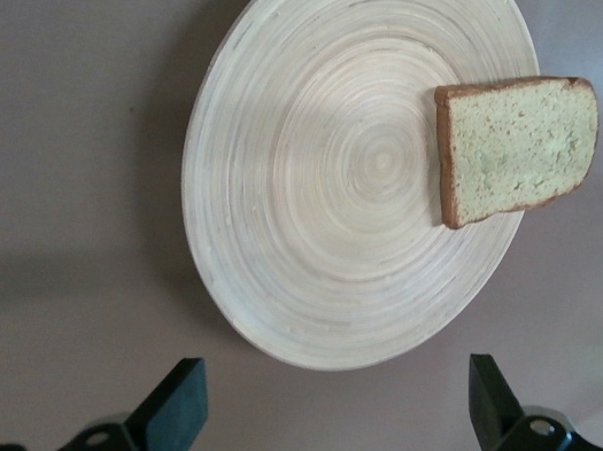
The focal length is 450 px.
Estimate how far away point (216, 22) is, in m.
0.252
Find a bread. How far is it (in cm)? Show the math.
Position in the image: (516, 139)
Edge pixels: (511, 81), (524, 208)
Apparent size = sqrt((524 - 511)^2 + (208 - 81)^2) = 128 px
True size: about 11.0 cm
Depth = focal length * true size / apparent size = 450 * 11.0 / 128 = 38.7 cm
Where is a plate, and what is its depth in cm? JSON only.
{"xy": [326, 257], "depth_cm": 32.3}
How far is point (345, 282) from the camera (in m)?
0.336
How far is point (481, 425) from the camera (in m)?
0.131
